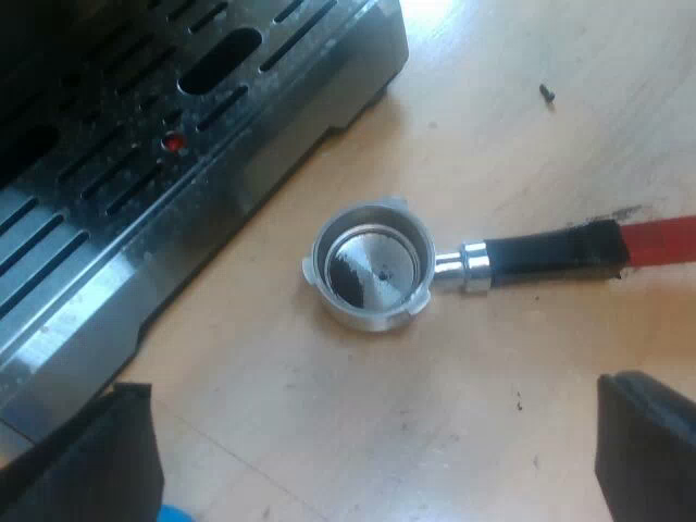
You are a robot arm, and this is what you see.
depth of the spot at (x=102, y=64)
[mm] 344
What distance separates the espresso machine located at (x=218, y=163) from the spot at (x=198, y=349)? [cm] 9.3
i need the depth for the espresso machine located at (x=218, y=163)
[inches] 12.5
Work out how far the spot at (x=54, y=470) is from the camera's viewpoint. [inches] 3.4
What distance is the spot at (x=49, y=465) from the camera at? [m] 0.087
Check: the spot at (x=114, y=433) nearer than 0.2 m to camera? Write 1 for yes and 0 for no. 1
